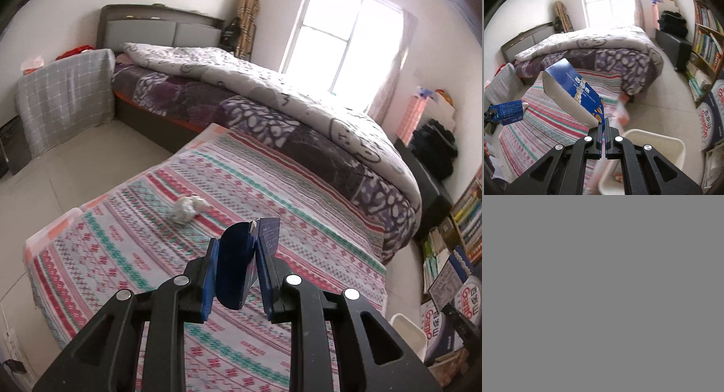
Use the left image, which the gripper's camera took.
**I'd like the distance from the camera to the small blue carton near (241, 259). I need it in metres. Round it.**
0.10 m

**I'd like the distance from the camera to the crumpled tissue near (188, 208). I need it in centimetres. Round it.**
32 cm

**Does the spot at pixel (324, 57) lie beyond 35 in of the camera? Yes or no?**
Yes

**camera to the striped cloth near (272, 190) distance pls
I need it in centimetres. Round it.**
44 cm

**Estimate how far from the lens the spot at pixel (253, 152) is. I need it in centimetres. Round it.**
55 cm

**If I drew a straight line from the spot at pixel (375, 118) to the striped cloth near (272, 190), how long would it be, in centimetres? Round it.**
218 cm

